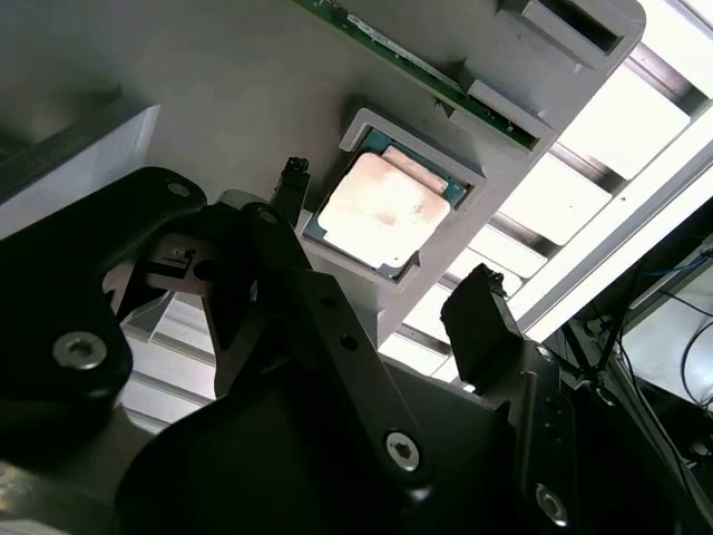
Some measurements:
**Question:** Looking at this photo, what's the depth of pixel (x=537, y=425)?
A: 3.8 centimetres
B: 8.3 centimetres
**Answer:** B

**Question:** How much depth separates pixel (x=409, y=378) from pixel (x=640, y=31)?
A: 4.4 centimetres
B: 2.1 centimetres
**Answer:** A

**Question:** Pixel (x=152, y=144) or pixel (x=416, y=310): which one is farther away from the camera?
A: pixel (x=152, y=144)
B: pixel (x=416, y=310)
**Answer:** B

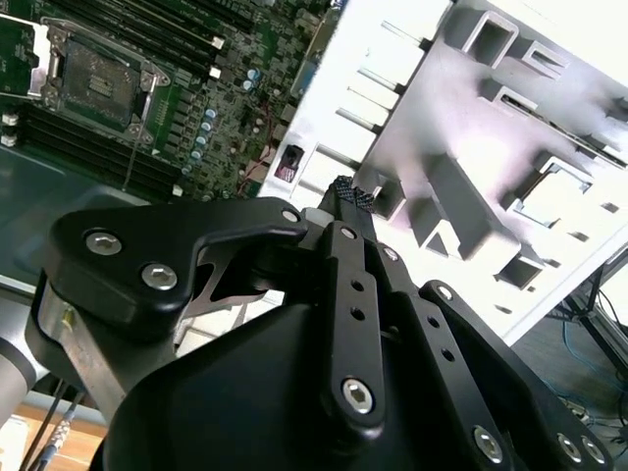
**Question:** Looking at this photo, what's the depth of pixel (x=135, y=350)?
A: 13.8 centimetres
B: 7.1 centimetres
**Answer:** B

**Question:** Pixel (x=171, y=210) or pixel (x=192, y=48): which one is farther away from the camera?
A: pixel (x=171, y=210)
B: pixel (x=192, y=48)
**Answer:** B

